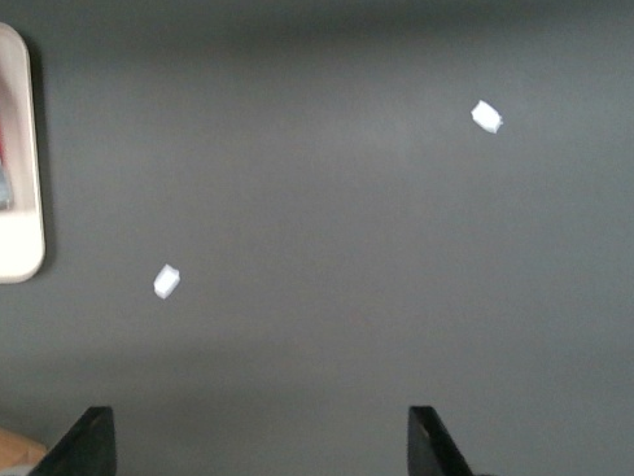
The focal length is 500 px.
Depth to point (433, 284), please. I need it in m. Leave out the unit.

0.540

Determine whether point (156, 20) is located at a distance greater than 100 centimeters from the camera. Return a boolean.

False

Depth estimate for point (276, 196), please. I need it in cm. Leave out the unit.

53.0

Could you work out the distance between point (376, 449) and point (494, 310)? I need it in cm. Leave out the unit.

19.8

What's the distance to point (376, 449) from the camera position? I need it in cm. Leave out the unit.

54.7

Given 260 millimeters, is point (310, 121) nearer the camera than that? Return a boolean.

False

